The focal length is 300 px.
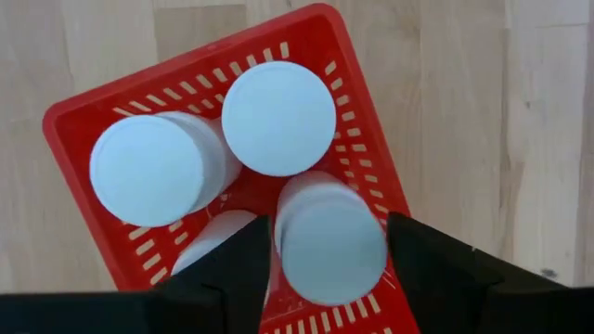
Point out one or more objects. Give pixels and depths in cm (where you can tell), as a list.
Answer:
- cap (281, 236)
- white pill bottle (330, 246): 9.5 cm

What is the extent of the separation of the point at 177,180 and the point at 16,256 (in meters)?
0.165

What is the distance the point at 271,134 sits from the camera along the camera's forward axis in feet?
0.327

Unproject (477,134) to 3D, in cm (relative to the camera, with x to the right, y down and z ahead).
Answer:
(10.9, -2.2, 18.2)

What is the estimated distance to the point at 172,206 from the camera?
0.330ft

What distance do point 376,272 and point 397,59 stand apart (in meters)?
0.131

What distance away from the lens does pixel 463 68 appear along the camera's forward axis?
178 mm

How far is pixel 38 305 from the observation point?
0.035 m

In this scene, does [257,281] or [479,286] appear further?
[257,281]

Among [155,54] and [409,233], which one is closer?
[409,233]

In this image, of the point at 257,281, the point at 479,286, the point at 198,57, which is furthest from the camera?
the point at 198,57

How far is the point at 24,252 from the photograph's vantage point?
183mm

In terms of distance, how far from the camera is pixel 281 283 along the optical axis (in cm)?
18.1

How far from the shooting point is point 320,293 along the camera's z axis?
0.097 metres

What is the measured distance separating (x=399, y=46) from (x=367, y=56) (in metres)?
0.020

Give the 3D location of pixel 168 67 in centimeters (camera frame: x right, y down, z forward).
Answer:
(-4.9, -3.8, 11.1)

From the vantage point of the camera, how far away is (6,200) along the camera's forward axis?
17.9cm

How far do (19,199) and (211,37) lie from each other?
151 millimetres
